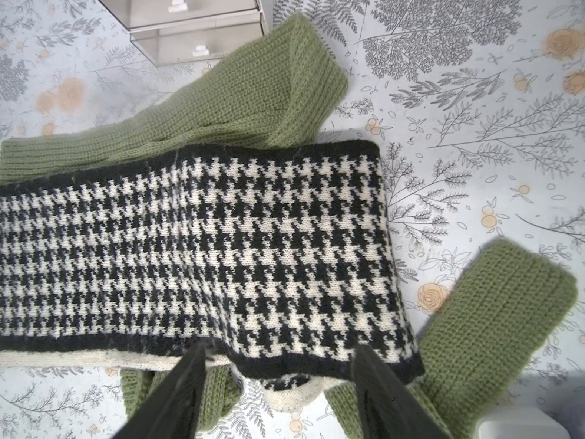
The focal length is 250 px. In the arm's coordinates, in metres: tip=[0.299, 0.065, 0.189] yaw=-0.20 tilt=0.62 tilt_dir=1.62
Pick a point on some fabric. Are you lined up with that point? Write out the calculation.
Fabric: at (224, 245)
Spot straight below the gripper: (304, 300)
Offset right in the image: about -0.071 m
Offset up in the image: about 0.043 m
Image right, in the arm's axes = (cos(yaw), sin(yaw)) = (cos(-0.20), sin(-0.20)) = (0.980, -0.199)
Image up, in the arm's axes = (-sin(yaw), cos(yaw)) = (0.199, 0.980)
Move = offset right * image right + offset up * image up = -0.071 * (0.980, -0.199) + 0.043 * (0.199, 0.980) = (-0.061, 0.056) m
New position = tip + move = (0.299, 0.065) + (-0.061, 0.056) = (0.238, 0.121) m
Length of the move = sqrt((-0.061)^2 + 0.056^2) = 0.083 m
Lined up (within 0.02 m)? 0.083 >= 0.02, so no
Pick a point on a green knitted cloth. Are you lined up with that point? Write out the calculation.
Green knitted cloth: at (514, 294)
Spot straight below the gripper: (304, 300)
Offset right in the image: about 0.190 m
Offset up in the image: about 0.004 m
Image right, in the arm's axes = (cos(yaw), sin(yaw)) = (cos(-0.20), sin(-0.20)) = (0.980, -0.199)
Image up, in the arm's axes = (-sin(yaw), cos(yaw)) = (0.199, 0.980)
Move = offset right * image right + offset up * image up = 0.190 * (0.980, -0.199) + 0.004 * (0.199, 0.980) = (0.187, -0.034) m
New position = tip + move = (0.299, 0.065) + (0.187, -0.034) = (0.486, 0.031) m
Length of the move = sqrt(0.187^2 + (-0.034)^2) = 0.190 m
Lined up (within 0.02 m)? 0.190 >= 0.02, so no
